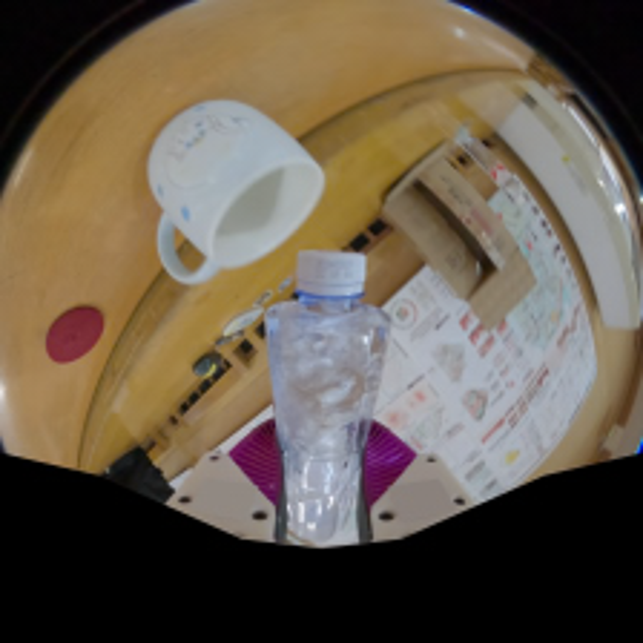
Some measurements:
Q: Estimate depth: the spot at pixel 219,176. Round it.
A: roughly 9 cm
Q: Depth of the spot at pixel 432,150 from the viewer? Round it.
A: roughly 39 cm
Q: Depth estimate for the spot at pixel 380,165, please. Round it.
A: roughly 31 cm
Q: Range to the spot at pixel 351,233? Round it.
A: roughly 59 cm
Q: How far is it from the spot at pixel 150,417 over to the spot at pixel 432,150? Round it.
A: roughly 90 cm
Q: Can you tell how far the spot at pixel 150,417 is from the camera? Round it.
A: roughly 50 cm
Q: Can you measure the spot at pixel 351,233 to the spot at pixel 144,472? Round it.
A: roughly 101 cm
